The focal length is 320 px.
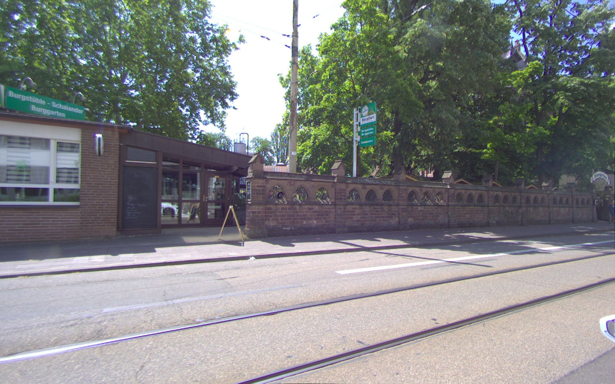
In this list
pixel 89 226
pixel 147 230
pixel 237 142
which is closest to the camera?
pixel 89 226

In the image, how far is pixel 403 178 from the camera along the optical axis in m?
14.8

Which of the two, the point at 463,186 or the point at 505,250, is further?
the point at 463,186

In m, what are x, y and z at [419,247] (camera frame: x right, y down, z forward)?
(3.55, 1.64, 10.22)

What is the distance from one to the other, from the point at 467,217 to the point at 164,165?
15278 millimetres

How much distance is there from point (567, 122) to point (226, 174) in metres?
29.4

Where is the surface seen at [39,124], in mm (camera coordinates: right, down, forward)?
(-7742, -1920, 9032)

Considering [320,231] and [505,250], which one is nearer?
[505,250]

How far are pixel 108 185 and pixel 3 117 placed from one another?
302cm

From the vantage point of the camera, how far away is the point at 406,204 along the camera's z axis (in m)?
14.8

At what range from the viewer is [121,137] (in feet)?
33.3

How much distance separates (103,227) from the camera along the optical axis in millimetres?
9701

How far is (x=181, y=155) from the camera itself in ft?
40.0

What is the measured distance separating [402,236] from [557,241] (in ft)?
19.6

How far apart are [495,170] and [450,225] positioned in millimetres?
14774

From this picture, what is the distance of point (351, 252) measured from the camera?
29.2 feet

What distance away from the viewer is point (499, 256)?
838 cm

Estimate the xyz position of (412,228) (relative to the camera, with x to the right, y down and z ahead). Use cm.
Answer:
(466, 150, 1436)

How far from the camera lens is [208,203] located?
13.8 m

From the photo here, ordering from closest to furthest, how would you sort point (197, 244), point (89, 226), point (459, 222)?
point (197, 244)
point (89, 226)
point (459, 222)

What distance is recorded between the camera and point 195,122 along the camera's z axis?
26.1m

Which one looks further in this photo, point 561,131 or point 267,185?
point 561,131

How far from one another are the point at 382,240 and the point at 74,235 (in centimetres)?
964
